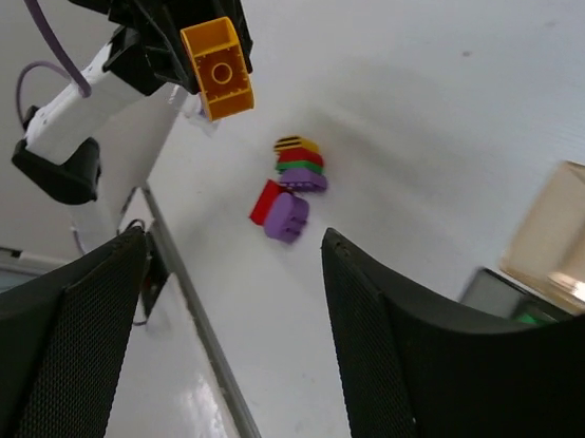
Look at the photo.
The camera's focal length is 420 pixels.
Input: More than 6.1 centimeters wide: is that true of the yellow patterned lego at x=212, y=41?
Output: No
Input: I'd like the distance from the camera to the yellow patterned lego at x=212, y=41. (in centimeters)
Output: 26.4 centimeters
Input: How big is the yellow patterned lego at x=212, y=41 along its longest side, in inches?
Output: 2.4 inches
